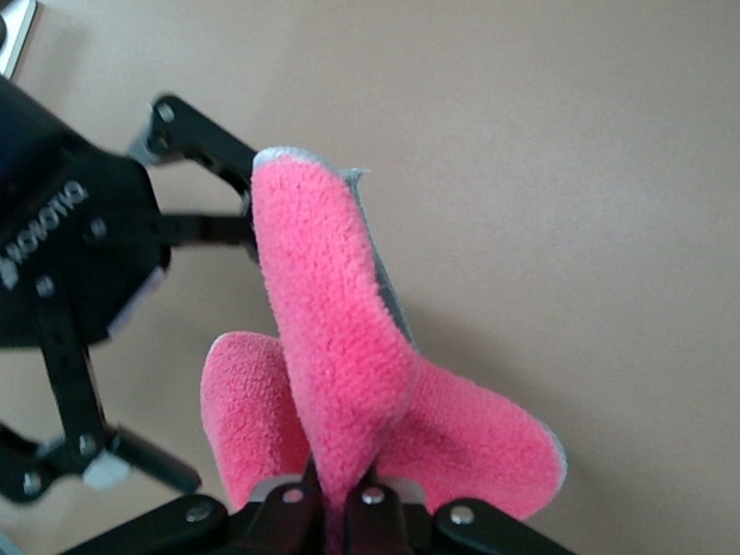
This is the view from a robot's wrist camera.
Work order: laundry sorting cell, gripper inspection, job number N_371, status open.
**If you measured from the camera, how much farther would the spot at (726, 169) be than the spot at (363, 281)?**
215 mm

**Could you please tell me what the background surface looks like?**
It is a plain, smooth beige surface.

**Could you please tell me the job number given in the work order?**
N_371

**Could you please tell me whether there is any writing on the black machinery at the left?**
Yes, there is white lettering on it.

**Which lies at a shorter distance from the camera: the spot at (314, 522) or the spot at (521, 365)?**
The spot at (314, 522)

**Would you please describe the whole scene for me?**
A fuzzy pink cloth with a greyish edge is pinched in black gripper fingers at the bottom of the view. Another black robotic gripper reaches in from the left, close to the cloth. Behind them is a plain beige surface.

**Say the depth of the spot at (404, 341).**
148 mm

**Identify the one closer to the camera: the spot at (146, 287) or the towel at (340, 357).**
The towel at (340, 357)

